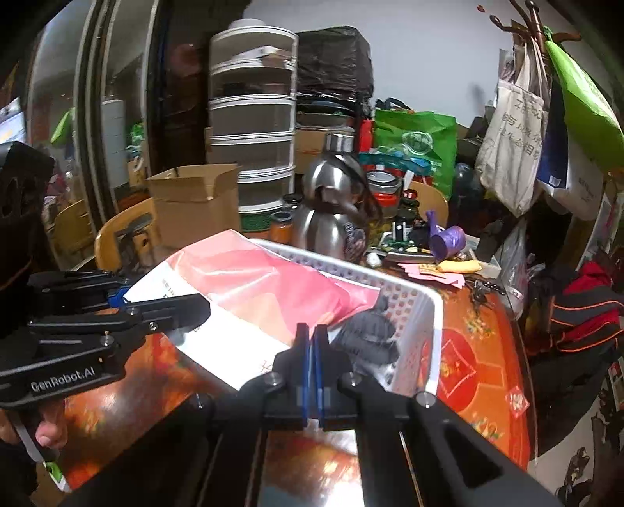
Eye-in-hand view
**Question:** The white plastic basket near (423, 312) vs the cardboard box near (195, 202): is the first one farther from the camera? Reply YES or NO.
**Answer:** NO

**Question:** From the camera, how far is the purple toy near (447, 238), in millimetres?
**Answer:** Close to 503 millimetres.

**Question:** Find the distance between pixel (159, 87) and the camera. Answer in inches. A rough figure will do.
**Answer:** That's 25 inches.

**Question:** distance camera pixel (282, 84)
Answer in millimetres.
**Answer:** It's 483 millimetres away.

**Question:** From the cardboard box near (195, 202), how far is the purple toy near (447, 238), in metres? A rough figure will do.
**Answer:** That's roughly 0.59 metres.

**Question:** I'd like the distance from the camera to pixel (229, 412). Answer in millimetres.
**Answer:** The depth is 64 millimetres.

